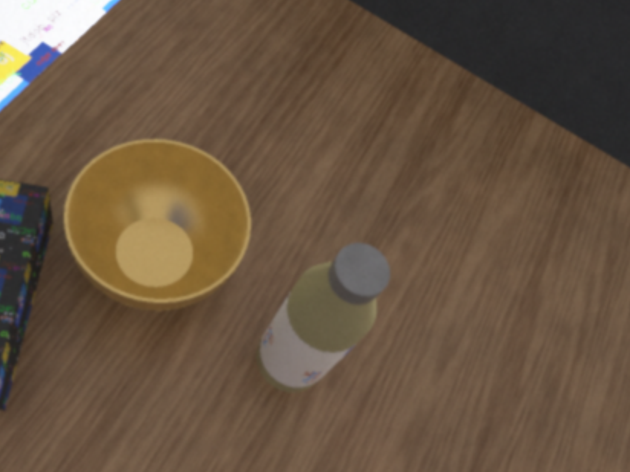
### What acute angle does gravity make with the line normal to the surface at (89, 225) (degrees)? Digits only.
53

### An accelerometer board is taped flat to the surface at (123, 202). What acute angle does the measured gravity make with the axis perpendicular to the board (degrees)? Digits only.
45

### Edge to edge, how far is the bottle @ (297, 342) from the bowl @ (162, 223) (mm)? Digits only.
39

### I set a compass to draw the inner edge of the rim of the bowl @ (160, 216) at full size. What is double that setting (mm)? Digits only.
118

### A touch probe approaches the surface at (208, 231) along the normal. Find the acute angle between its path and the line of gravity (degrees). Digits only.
44

